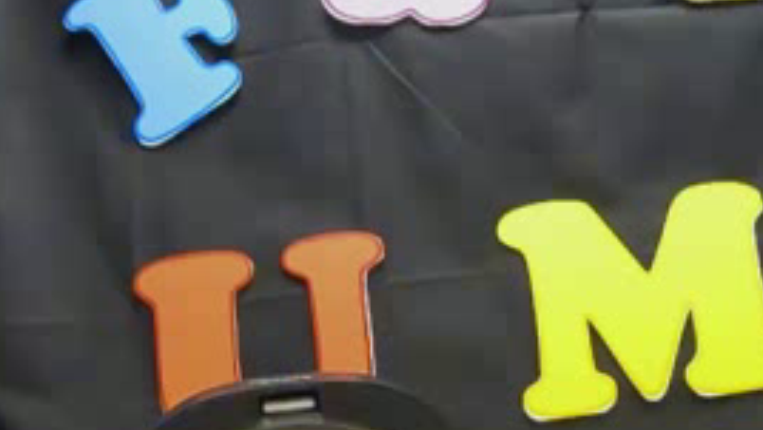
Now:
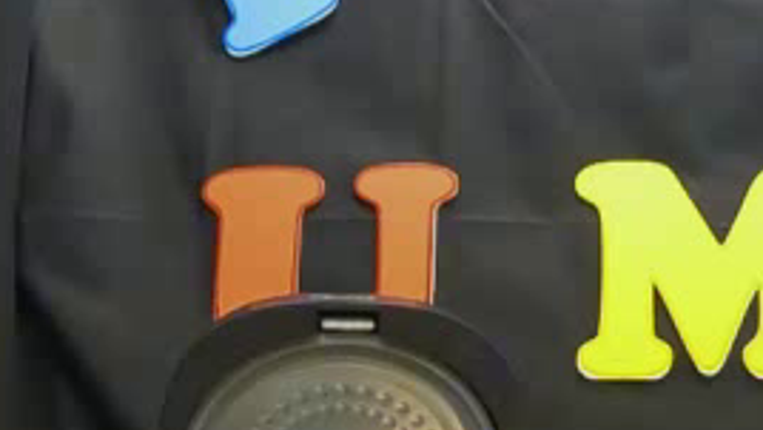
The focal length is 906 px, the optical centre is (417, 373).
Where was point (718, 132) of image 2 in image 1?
[630, 160]
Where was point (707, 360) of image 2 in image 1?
[651, 386]
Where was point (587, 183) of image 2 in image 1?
[509, 229]
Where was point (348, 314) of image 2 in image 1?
[288, 395]
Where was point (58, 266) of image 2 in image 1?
[0, 375]
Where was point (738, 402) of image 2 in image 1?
[688, 423]
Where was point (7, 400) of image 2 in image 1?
out of view
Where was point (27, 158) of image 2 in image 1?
out of view
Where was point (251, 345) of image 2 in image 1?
out of view
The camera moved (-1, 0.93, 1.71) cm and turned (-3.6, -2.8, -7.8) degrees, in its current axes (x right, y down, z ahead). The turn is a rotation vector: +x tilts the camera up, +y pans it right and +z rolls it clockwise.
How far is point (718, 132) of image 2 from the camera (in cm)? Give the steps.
Same point in image 1: (630, 160)
Lens distortion: too large to triangulate
Depth by eye: about 104.2 cm
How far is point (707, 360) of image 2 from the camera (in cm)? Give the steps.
Same point in image 1: (651, 386)
Lens distortion: too large to triangulate
Depth by eye: about 103.6 cm
